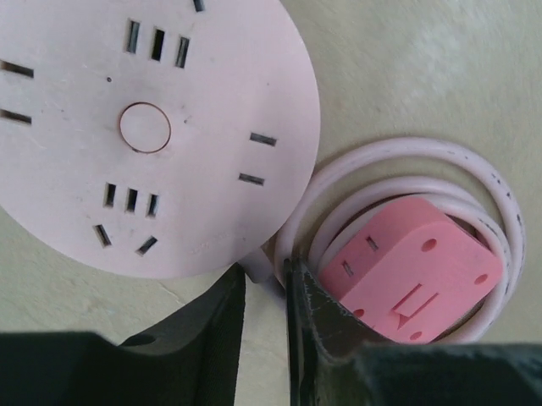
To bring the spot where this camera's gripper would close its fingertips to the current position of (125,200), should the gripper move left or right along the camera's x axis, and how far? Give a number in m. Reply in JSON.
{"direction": "left", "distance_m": 0.044}

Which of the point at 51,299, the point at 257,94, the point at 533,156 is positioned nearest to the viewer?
the point at 257,94

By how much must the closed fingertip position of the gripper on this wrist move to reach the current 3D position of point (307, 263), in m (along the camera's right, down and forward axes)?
(0.015, -0.001, 0.001)

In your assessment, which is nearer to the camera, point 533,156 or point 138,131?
point 138,131

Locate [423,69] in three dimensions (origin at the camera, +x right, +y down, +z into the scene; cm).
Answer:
(5.4, -4.7, 12.5)

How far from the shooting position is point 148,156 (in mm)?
108

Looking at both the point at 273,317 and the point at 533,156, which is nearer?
the point at 533,156

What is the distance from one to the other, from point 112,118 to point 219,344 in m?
0.069

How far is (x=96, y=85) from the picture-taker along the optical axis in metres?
0.100

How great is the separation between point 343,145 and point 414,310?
6.9 centimetres

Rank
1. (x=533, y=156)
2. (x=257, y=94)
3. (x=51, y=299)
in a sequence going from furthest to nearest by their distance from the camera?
(x=51, y=299), (x=533, y=156), (x=257, y=94)

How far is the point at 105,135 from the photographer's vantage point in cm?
10.5

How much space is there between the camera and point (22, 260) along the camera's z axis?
5.99 inches

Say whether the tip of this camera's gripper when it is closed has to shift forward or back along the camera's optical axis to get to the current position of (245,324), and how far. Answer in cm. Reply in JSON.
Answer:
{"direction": "forward", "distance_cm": 1.9}

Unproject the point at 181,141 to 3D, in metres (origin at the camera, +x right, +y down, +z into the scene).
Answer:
(-0.026, -0.018, 0.107)

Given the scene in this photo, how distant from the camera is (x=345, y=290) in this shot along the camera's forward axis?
0.127 m

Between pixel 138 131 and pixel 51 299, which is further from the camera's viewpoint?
pixel 51 299

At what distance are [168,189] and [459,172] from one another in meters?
0.109

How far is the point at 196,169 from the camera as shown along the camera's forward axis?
111 millimetres

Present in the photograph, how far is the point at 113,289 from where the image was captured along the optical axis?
0.158 metres

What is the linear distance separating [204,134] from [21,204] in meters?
0.059

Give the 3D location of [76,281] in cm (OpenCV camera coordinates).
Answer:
(-8.2, 3.3, 15.7)

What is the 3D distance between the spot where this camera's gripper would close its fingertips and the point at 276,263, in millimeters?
3

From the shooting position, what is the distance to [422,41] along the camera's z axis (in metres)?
0.122

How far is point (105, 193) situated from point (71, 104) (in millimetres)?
27

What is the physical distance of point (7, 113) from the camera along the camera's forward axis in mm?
103

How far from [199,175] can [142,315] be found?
8.6 cm
